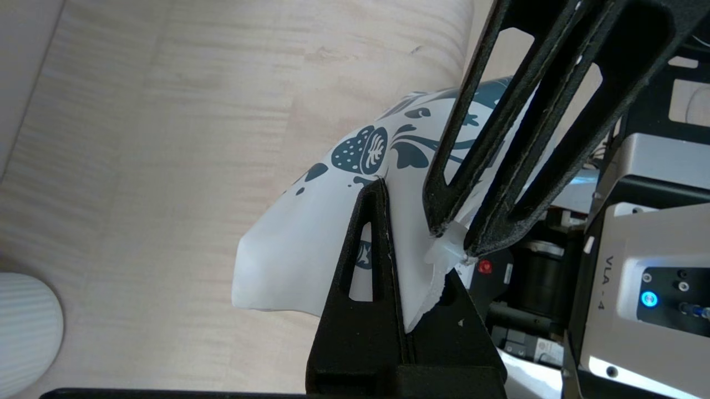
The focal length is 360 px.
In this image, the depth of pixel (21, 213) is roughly 29.2 centimetres.
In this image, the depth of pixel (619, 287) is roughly 37.4 centimetres.
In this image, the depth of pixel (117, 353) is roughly 27.0 centimetres.
